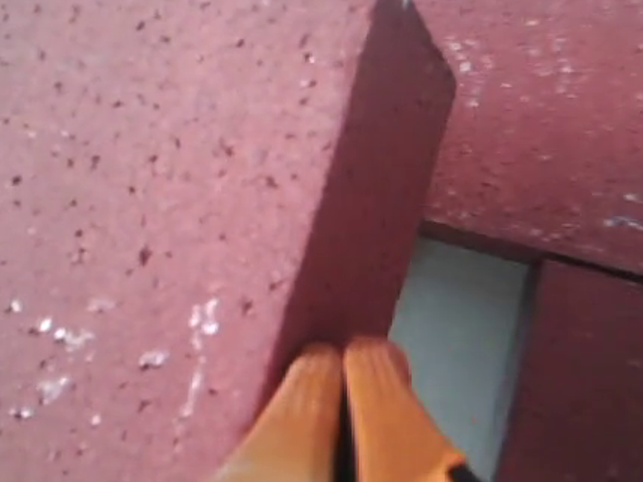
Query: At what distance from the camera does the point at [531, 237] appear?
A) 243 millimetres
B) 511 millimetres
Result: A)
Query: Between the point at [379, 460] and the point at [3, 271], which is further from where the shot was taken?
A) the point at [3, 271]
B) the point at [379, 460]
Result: A)
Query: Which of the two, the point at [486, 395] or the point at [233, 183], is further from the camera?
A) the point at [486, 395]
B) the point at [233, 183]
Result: A)
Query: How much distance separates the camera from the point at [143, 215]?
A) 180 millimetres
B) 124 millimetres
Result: B)
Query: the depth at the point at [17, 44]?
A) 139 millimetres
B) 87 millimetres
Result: A)
